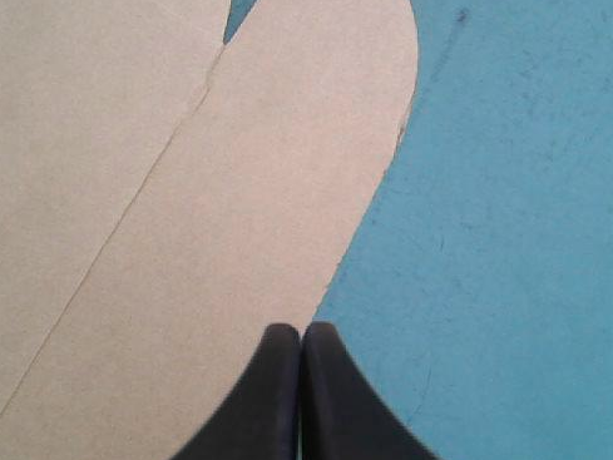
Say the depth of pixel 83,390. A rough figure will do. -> Pixel 83,390 lies at roughly 26 cm from the camera.
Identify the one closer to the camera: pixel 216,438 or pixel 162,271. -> For pixel 216,438 versus pixel 162,271, closer to the camera is pixel 216,438.
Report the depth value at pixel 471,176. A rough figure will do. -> In this image, the depth of pixel 471,176 is roughly 31 cm.
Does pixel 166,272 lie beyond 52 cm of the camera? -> No.
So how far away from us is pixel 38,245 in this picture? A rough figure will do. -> From the lens, pixel 38,245 is about 26 cm away.
